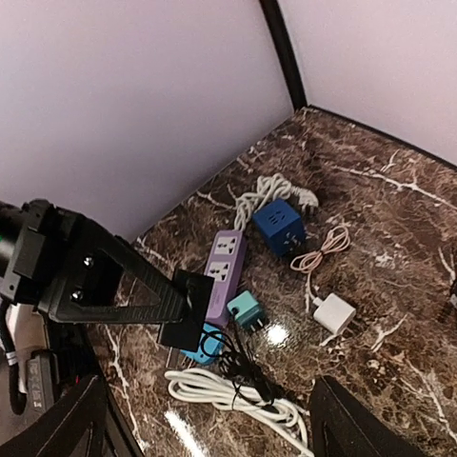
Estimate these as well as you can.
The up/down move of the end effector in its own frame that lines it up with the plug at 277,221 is 11.3 cm down.
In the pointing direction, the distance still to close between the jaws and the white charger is 25.3 cm.
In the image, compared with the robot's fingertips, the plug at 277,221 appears higher.
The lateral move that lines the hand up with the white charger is 16.6 cm to the right.
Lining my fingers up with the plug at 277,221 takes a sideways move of 10.4 cm to the right.
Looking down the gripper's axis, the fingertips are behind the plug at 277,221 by 38.7 cm.
